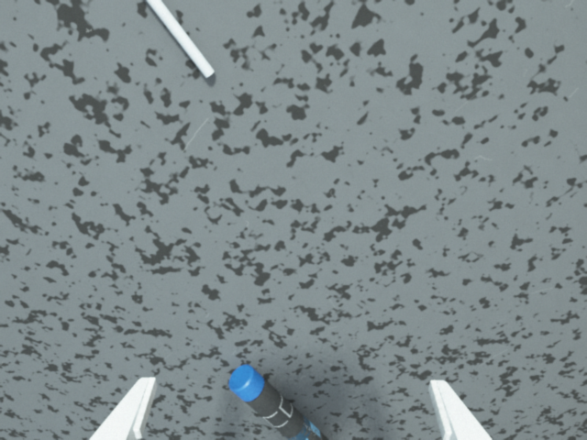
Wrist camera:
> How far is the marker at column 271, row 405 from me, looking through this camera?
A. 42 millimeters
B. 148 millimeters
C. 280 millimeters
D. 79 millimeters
C
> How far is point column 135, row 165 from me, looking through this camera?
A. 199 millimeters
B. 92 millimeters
A
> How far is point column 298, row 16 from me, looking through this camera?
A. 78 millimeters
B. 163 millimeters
B
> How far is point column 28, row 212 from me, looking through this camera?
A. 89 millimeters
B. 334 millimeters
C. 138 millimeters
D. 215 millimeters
D
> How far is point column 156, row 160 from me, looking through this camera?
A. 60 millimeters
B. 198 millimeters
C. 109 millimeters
B
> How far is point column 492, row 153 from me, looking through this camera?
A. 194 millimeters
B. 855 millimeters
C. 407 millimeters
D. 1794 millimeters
A
